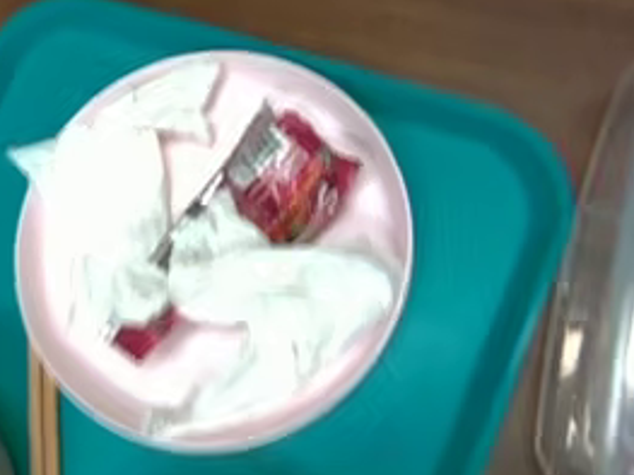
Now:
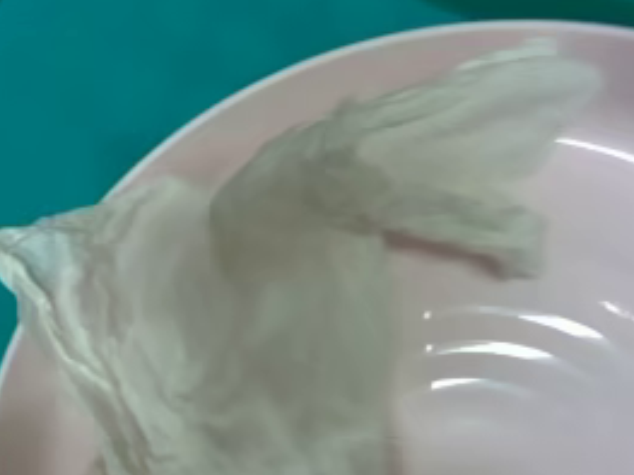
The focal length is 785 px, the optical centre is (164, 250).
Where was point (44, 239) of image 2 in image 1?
[35, 150]
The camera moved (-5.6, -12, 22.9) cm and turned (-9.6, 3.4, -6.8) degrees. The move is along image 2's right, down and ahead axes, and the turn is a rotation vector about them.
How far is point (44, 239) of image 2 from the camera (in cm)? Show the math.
In image 1: (35, 150)
Lens distortion: small
With the camera's turn undone = (35, 150) rotated by (9.6, -3.4, 6.8) degrees = (2, -8)
Parallax in y = -8 - 239 = -247 px
Pixels from centre = -8 - 250 = -258 px
Depth = (focal length · move down - pixels from centre · move ahead) / parallax = (785 · (-12) - (-258) · 22.9) / (-247) = (-9420 - (-5908.2)) / (-247) = -3511.8 / (-247) = 14.2 cm
